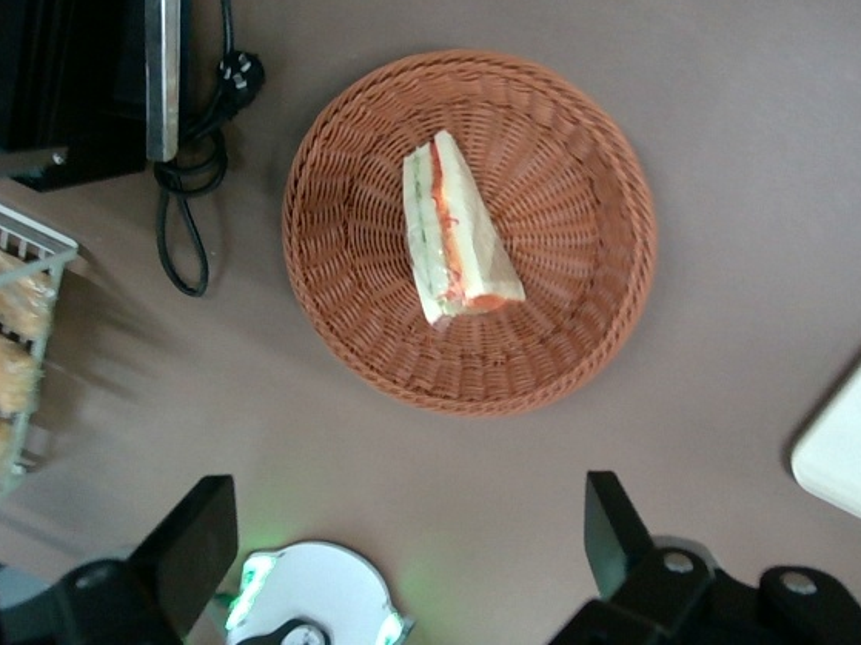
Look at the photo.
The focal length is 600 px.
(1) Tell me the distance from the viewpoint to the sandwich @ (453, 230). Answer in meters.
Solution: 0.416 m or so.
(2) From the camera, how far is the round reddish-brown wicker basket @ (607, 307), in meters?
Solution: Around 0.480 m.
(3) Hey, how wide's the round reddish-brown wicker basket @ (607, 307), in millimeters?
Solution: I'd say 290 mm.
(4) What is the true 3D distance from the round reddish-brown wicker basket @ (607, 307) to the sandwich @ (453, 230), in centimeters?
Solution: About 14.7 cm apart.
